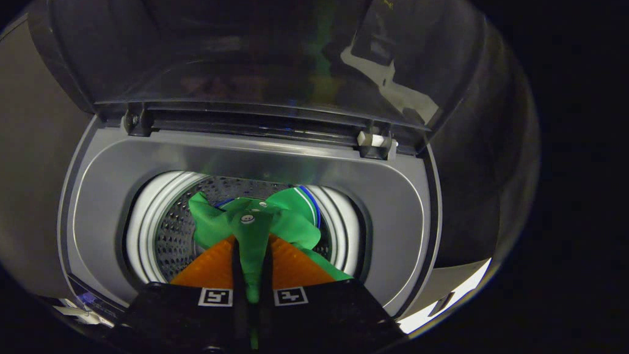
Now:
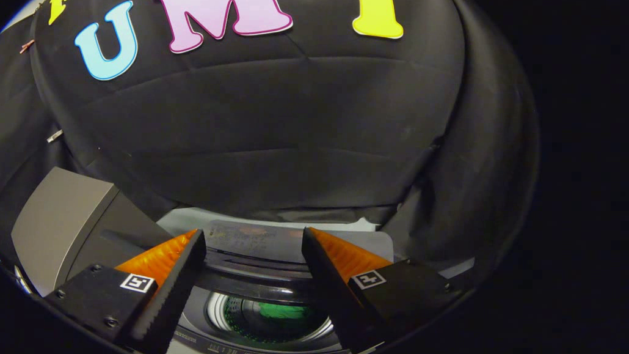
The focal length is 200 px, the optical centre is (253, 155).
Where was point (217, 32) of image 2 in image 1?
out of view
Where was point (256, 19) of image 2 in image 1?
out of view
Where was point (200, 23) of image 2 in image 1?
out of view
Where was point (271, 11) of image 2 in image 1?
out of view
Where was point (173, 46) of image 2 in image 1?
out of view
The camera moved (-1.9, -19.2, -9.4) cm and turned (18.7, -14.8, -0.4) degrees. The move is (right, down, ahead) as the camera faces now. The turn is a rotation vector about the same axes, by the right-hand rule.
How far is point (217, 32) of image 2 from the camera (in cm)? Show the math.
Match in image 1: out of view, so can't triangulate
Depth ≈ 43.1 cm
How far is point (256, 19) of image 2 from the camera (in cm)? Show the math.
Match in image 1: out of view, so can't triangulate
Depth ≈ 39.5 cm
